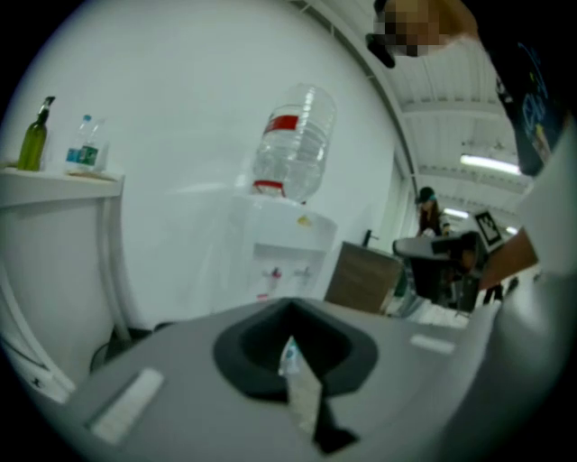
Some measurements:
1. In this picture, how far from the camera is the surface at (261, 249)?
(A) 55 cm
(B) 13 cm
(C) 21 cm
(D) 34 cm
(D)
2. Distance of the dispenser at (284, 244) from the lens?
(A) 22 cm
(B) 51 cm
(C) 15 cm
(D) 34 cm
(D)
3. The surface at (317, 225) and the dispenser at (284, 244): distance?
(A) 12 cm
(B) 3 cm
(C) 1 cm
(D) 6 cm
(A)
